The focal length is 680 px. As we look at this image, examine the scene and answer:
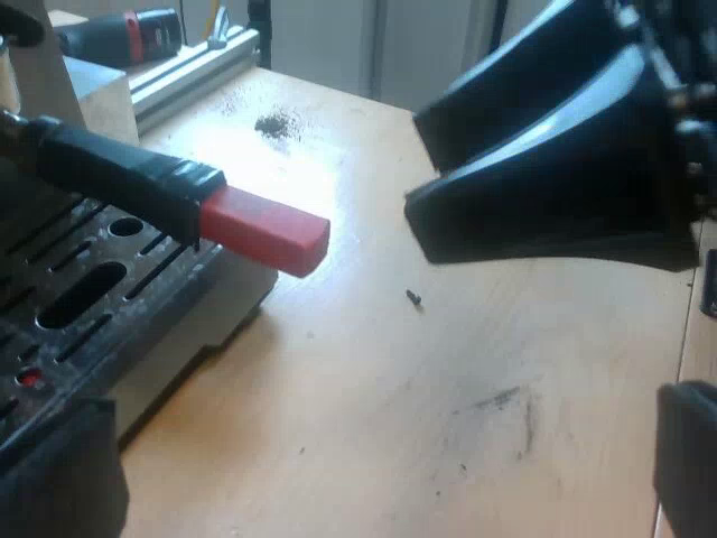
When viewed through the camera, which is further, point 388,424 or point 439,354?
point 439,354

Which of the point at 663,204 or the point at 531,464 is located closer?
the point at 663,204

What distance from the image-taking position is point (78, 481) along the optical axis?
0.341 feet

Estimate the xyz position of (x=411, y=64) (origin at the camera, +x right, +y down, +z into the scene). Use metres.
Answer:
(0.086, -0.436, 1.341)

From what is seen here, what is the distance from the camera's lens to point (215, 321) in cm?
38.3

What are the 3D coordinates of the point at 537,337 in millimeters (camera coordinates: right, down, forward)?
(109, 33, 437)

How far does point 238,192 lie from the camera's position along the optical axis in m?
0.261

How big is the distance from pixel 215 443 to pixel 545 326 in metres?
0.222

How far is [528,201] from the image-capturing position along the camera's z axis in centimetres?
19.2

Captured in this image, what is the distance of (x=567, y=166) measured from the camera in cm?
18.1

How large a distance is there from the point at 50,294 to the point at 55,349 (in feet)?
0.134

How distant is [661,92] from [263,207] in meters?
0.144

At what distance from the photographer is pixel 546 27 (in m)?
0.209

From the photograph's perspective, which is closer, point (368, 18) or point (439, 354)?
point (439, 354)

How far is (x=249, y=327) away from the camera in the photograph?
422 millimetres

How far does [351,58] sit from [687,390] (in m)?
1.339

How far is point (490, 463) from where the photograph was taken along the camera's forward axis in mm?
361

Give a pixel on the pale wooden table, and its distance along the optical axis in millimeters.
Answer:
[504, 336], 435 millimeters
